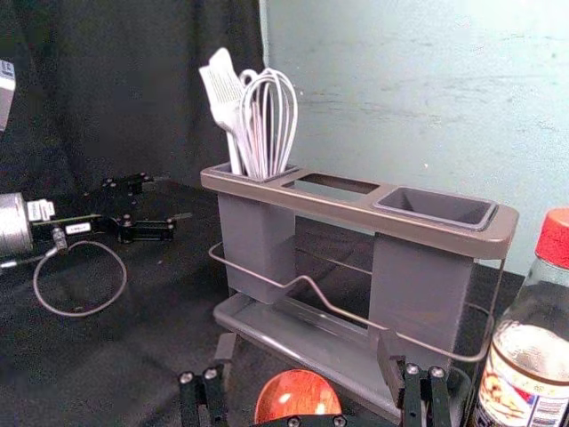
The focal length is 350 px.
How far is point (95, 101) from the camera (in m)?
0.720
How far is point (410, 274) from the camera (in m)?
0.218
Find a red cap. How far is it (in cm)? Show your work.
Location: (552, 248)
Edges: (552, 210), (552, 262)
Size in pixels = 262 - 210 = 52 px
True size ≈ 2.7 cm
Distance = focal length × true size / size in pixels = 350 × 2.7 / 52 = 18.2 cm
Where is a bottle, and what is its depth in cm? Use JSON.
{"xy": [524, 382], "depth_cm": 19.6}
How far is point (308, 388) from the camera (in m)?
0.252
